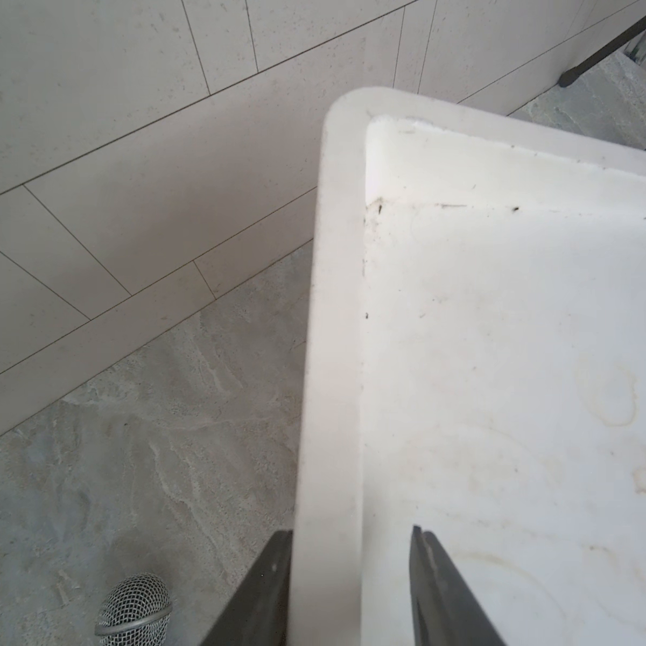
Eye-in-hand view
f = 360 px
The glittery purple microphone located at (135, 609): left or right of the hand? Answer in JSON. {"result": "left"}
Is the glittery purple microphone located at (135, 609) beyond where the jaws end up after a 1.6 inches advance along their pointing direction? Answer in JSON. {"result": true}
